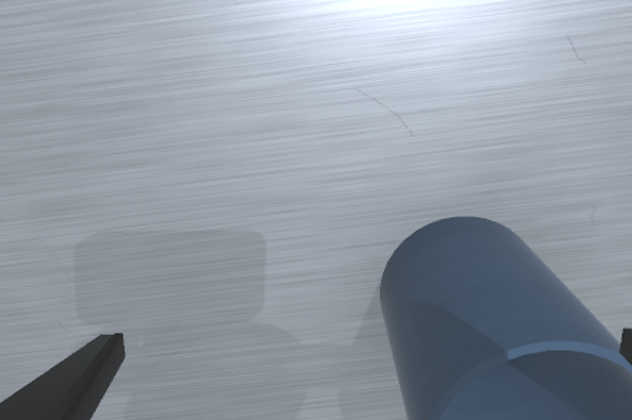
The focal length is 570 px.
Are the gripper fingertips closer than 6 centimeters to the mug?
No
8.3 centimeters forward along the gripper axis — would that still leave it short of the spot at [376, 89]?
Yes
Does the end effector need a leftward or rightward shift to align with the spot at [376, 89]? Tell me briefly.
Confirmed: right.
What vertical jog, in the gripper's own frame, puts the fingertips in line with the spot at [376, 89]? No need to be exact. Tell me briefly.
3 centimeters up in the wrist view.
